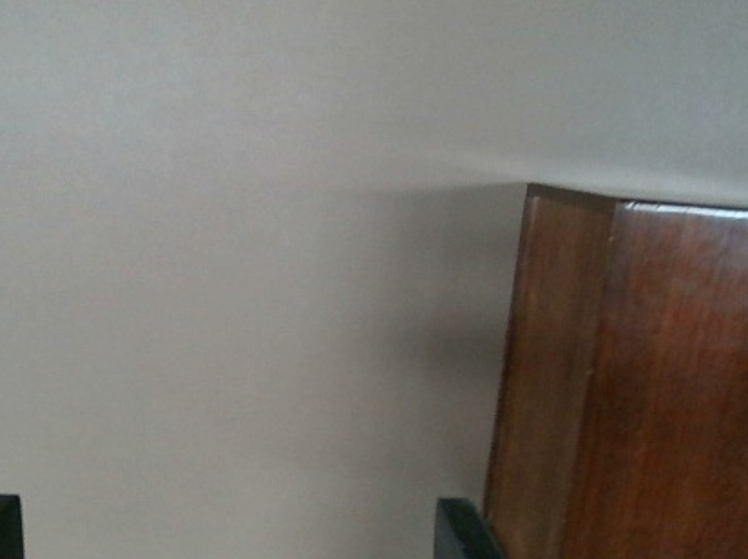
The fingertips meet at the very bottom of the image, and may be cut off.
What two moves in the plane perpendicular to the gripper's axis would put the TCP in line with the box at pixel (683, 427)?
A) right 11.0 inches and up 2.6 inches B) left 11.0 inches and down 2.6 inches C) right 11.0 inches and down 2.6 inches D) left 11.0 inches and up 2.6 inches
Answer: C
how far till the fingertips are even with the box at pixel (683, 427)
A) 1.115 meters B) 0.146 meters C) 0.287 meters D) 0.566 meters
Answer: C
